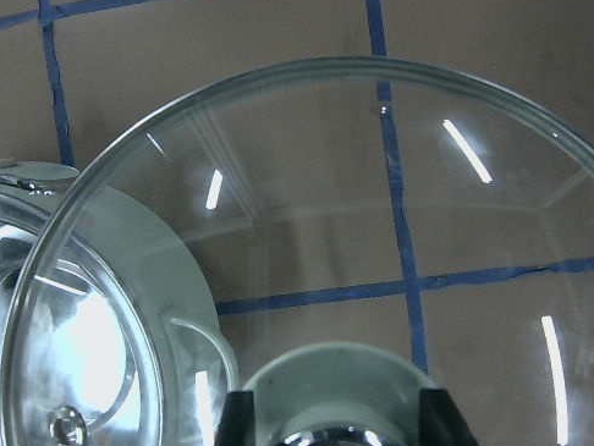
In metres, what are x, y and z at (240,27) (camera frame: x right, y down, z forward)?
(-0.041, -0.142, 0.410)

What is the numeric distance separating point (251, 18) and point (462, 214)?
20.7 cm

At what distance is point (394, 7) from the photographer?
1.306 feet

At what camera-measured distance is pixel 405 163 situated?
0.406 metres

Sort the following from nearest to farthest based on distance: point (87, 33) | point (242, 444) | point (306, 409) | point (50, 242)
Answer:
point (242, 444), point (306, 409), point (50, 242), point (87, 33)

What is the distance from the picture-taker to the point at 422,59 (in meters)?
0.399

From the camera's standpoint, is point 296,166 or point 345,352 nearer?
point 345,352

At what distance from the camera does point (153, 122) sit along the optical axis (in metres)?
0.202

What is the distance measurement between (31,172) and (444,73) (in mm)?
257

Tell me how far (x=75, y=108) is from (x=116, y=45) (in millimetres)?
57

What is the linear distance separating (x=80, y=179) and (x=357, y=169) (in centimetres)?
23.9

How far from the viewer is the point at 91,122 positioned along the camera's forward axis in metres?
0.428

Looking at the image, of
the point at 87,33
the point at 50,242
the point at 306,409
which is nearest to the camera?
the point at 306,409

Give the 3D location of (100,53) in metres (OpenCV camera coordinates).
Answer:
(-0.147, -0.127, 0.423)

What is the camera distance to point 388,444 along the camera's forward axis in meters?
0.136

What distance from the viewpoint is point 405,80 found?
0.655 feet

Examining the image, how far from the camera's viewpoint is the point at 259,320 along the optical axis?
0.426 meters

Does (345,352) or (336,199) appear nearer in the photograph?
(345,352)

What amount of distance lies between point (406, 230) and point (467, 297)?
6.5 cm

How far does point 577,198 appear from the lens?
39.5 centimetres

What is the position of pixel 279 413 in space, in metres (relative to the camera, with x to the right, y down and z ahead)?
(-0.005, 0.051, 0.152)

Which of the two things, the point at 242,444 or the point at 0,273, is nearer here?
the point at 242,444

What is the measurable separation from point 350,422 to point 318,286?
0.278m
